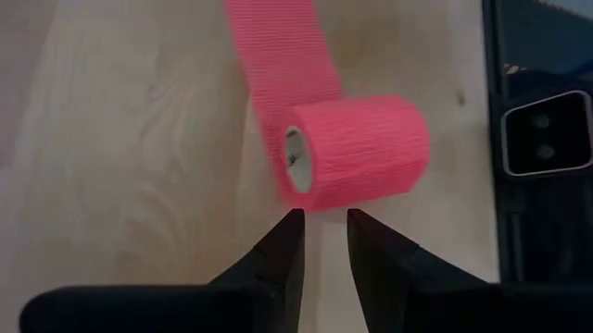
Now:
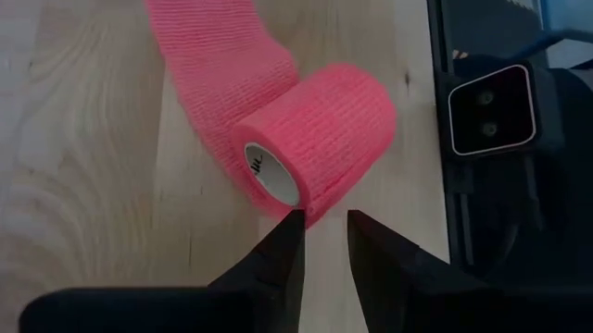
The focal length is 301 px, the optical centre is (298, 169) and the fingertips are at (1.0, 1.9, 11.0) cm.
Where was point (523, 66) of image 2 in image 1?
[583, 92]
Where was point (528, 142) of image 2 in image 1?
[587, 167]
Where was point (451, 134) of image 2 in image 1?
[505, 154]
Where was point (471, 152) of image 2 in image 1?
[525, 173]
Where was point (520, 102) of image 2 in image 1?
[578, 127]
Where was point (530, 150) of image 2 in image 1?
[588, 175]
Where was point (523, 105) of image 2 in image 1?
[581, 131]
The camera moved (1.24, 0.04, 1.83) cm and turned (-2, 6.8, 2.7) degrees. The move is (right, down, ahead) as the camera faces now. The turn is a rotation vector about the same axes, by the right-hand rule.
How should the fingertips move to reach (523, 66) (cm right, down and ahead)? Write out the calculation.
In image 1: (583, 92)
Lens distortion: small, but the point shifts too little to triangulate reliably
Estimated depth ≈ 14.8 cm
Right of the camera = (x - centre x) · depth / focal length = (523 - 298) · 14.8 / 301 = 11.1 cm
Down from the camera = (y - centre y) · depth / focal length = (66 - 169) · 14.8 / 301 = -5.1 cm
Offset = (right, down, depth) - fingertips = (11.1, -5.1, 14.8) - (1.0, 1.9, 11.0) = (10.1, -7.0, 3.8) cm
Would closing now pinch that exact spot? no
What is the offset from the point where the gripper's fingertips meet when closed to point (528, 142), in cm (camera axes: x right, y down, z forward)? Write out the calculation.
In image 1: (587, 167)
Lens distortion: small
With the camera's turn undone = (587, 167) rotated by (2, -6.8, -2.7) degrees = (525, 146)
Parallax in y = 146 - 142 = 4 px, too small to triangulate
Estimated depth ≈ 14.4 cm
Right of the camera ≈ 11.2 cm
Down from the camera ≈ -1.3 cm
Offset = (right, down, depth) - fingertips = (11.2, -1.3, 14.4) - (1.0, 1.9, 11.0) = (10.2, -3.2, 3.4) cm
Would closing now pinch that exact spot? no
